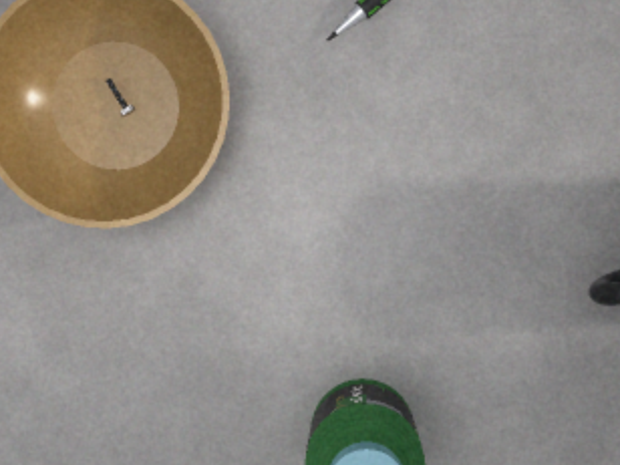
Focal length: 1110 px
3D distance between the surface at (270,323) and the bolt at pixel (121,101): 12.2 cm
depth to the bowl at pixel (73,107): 51.7 cm
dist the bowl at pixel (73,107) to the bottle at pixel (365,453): 21.7 cm
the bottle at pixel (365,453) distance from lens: 41.1 cm
